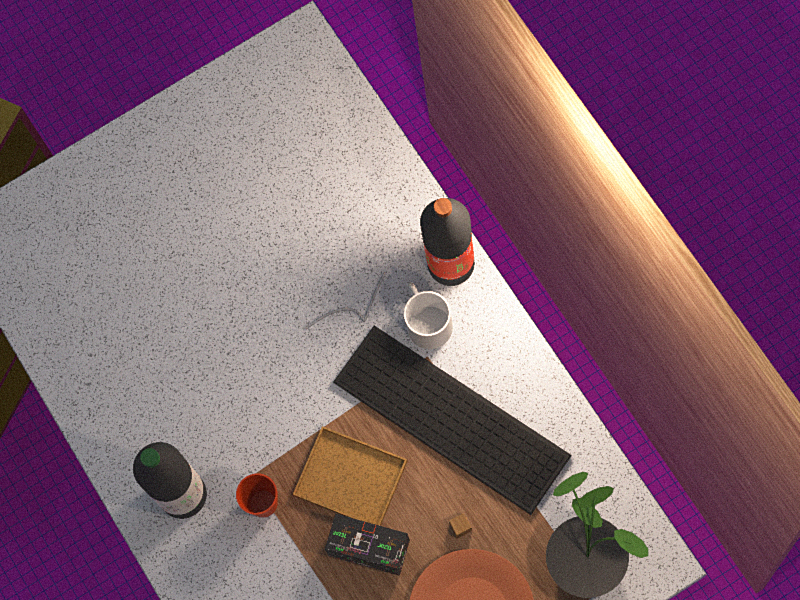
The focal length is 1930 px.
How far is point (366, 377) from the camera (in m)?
3.52
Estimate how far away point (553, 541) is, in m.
3.30
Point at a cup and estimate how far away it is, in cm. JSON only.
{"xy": [257, 495], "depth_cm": 348.3}
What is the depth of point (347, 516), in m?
3.45
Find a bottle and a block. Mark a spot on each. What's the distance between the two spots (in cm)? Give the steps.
Bottle: at (169, 480), depth ≈ 325.2 cm
Block: at (460, 525), depth ≈ 341.4 cm
Offset across the image ≈ 50.3 cm
Depth offset = 341.4 - 325.2 = 16.2 cm
Straight-line distance = √(offset across the image² + depth offset²) = √(50.3² + 16.2²) = 52.8 cm
